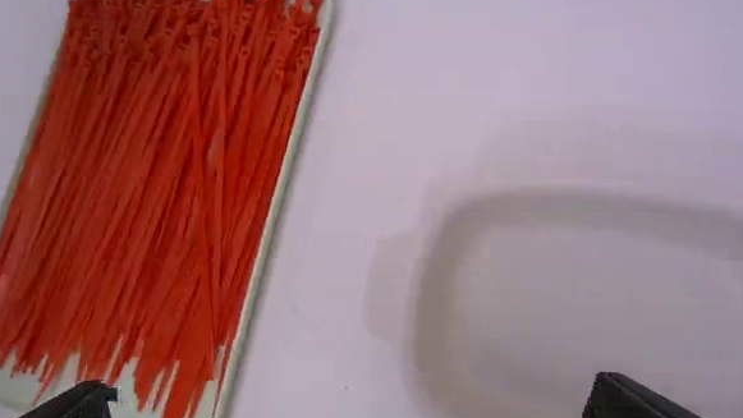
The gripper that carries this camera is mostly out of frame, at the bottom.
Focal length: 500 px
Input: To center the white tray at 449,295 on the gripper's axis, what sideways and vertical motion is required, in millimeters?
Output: right 60 mm, down 100 mm
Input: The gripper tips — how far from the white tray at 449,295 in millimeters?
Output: 218 mm
